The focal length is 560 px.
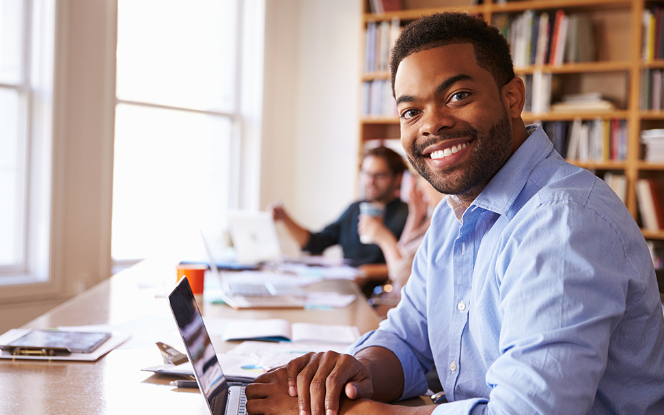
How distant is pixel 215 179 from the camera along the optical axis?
4076 mm

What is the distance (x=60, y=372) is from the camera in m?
1.07

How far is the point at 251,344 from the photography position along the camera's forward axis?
4.26ft

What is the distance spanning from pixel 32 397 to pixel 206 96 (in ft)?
10.6

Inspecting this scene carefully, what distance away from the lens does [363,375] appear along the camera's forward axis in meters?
0.94

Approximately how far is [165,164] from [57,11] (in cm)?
114

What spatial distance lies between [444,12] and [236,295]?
1.17 m

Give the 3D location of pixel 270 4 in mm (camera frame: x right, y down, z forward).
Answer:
(-455, -1494, 4129)

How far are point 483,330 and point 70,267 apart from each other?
9.09ft

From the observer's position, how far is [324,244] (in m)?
3.37

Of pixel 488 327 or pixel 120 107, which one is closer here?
pixel 488 327

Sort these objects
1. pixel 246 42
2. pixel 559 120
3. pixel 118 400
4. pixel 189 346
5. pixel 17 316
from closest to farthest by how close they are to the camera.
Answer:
pixel 189 346 → pixel 118 400 → pixel 17 316 → pixel 559 120 → pixel 246 42

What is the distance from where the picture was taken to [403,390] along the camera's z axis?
1.04 m

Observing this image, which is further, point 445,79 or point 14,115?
point 14,115

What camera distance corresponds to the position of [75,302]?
168 centimetres

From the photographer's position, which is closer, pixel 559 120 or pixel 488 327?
pixel 488 327

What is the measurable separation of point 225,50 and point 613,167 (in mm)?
2709

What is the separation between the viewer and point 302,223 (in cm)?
443

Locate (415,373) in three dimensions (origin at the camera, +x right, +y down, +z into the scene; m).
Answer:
(0.16, 0.32, 1.08)

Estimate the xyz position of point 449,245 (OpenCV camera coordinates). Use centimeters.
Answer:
(22, 7, 106)

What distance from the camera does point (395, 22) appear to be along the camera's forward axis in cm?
371

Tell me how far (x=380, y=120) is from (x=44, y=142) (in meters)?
2.05

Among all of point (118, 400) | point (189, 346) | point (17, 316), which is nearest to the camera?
point (189, 346)
